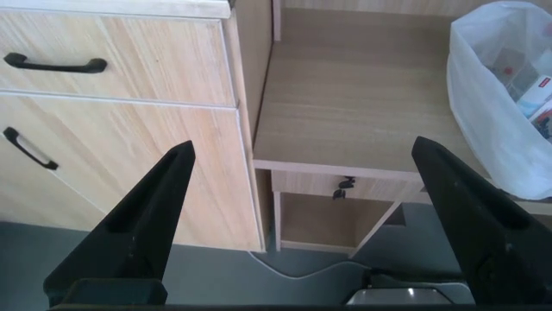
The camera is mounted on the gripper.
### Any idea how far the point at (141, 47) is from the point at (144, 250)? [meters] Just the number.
0.308

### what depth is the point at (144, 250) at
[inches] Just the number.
3.3

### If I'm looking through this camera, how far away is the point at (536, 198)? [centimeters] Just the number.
41.7

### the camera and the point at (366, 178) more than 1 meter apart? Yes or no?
No

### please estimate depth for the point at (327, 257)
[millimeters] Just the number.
1073

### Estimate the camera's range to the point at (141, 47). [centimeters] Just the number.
32.5

